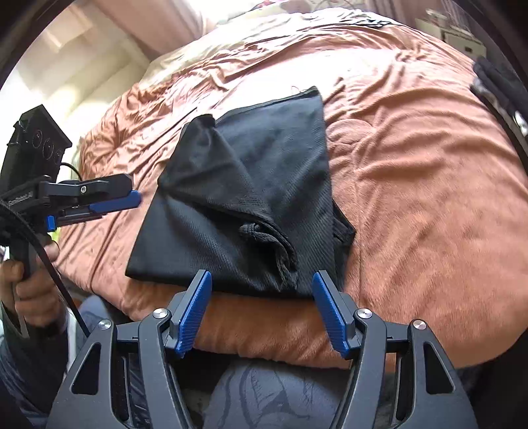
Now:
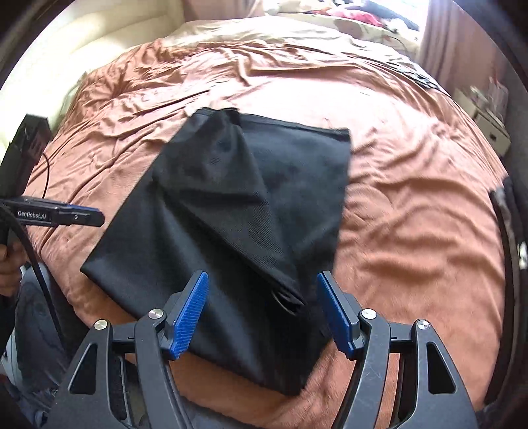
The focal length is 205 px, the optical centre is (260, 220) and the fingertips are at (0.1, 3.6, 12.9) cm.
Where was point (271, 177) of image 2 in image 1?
[262, 142]
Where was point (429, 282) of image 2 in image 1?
[433, 173]
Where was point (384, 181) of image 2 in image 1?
[358, 110]
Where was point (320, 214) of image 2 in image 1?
[308, 151]
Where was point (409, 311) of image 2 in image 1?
[423, 202]
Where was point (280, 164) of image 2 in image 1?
[266, 132]
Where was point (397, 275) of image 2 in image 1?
[396, 175]
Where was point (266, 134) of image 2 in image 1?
[248, 118]
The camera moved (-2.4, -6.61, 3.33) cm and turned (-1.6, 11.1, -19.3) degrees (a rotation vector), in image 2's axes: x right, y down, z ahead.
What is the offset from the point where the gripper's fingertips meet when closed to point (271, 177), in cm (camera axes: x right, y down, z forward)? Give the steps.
Match in image 1: (262, 142)
Lens distortion: too large to triangulate
Depth by eye ≈ 22.3 cm
Right of the camera = (x − centre x) × depth ÷ focal length = (271 − 260) × 22.3 ÷ 205 = 1.2 cm
Down from the camera = (y − centre y) × depth ÷ focal length = (177 − 220) × 22.3 ÷ 205 = -4.7 cm
Offset = (right, down, depth) − fingertips = (1.2, -4.7, 22.3) − (0.1, 3.6, 12.9) = (1.1, -8.3, 9.4) cm
Between the fingers? no
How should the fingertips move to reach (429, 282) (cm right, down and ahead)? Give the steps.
Match in image 1: (433, 173)
Lens distortion: too large to triangulate
Depth by eye ≈ 16.7 cm
Right of the camera ≈ 19.7 cm
Down from the camera ≈ 7.2 cm
Offset = (right, down, depth) − fingertips = (19.7, 7.2, 16.7) − (0.1, 3.6, 12.9) = (19.6, 3.6, 3.8) cm
Between the fingers? no
